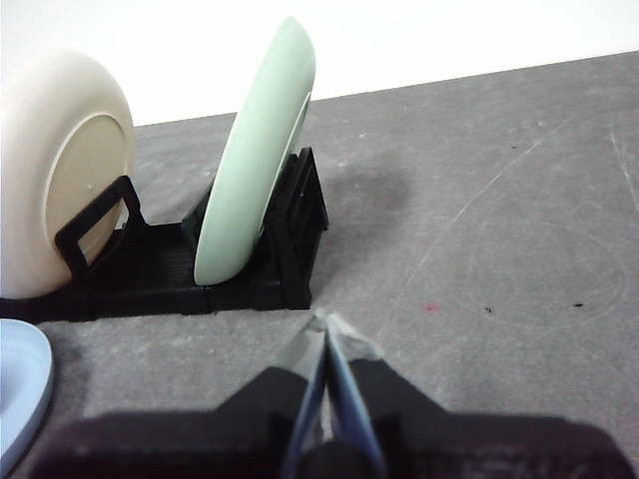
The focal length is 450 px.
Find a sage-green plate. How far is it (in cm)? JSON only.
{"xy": [270, 120], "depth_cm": 24.6}
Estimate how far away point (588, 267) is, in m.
0.304
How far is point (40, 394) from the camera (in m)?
0.275
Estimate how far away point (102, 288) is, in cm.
36.9
